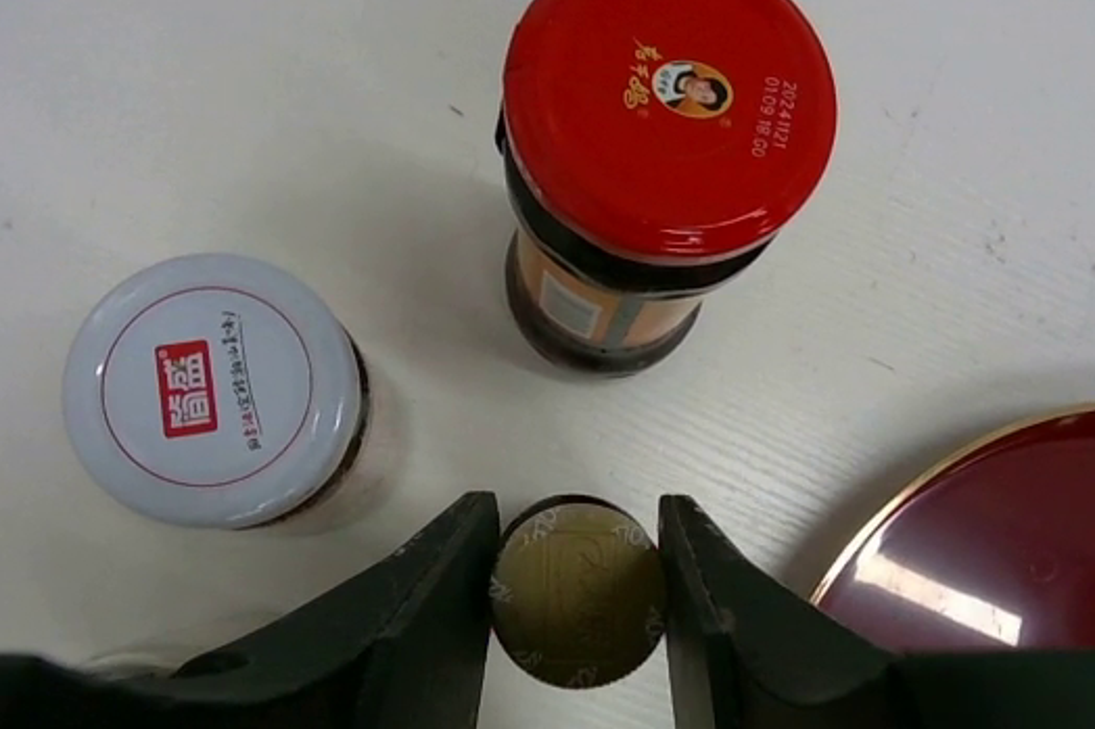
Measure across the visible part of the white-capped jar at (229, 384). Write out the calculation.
Physical span ≈ 6.0 cm
Endpoints: (226, 527), (232, 256)
Span in pixels = √((232 - 226)² + (527 - 256)²) = 271 px
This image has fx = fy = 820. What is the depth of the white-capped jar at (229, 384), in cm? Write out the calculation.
Distance = focal length × physical span / span in pixels = 820 × 6.0 / 271 = 18.2 cm
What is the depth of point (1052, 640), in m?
0.289
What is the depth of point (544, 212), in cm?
16.3
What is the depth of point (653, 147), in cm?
15.4
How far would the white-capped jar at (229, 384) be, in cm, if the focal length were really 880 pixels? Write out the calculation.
Distance = focal length × physical span / span in pixels = 880 × 6.0 / 271 = 19.5 cm
